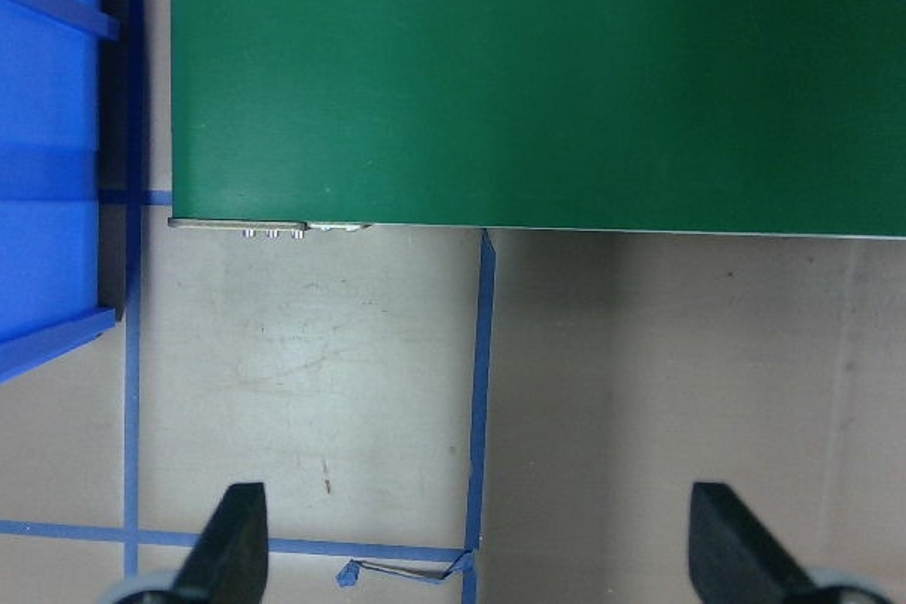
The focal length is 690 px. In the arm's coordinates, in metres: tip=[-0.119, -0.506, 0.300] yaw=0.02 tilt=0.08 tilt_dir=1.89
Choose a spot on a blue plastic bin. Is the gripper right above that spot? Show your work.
Blue plastic bin: at (32, 27)
Spot straight below the gripper: (464, 314)
Error right in the image ≈ -0.230 m
Error up in the image ≈ 0.172 m
Image right, in the arm's axes = (cos(yaw), sin(yaw)) = (cos(0.02), sin(0.02)) = (1.000, 0.020)
Image up, in the arm's axes = (-sin(yaw), cos(yaw)) = (-0.020, 1.000)
Move = error right × image right + error up × image up = -0.230 × (1.000, 0.020) + 0.172 × (-0.020, 1.000) = (-0.233, 0.167) m
Goal = tip + move = (-0.119, -0.506) + (-0.233, 0.167) = (-0.352, -0.339) m
Length of the move = √((-0.233)² + 0.167²) = 0.287 m
Lined up (within 0.02 m)? 0.287 ≥ 0.02, so no
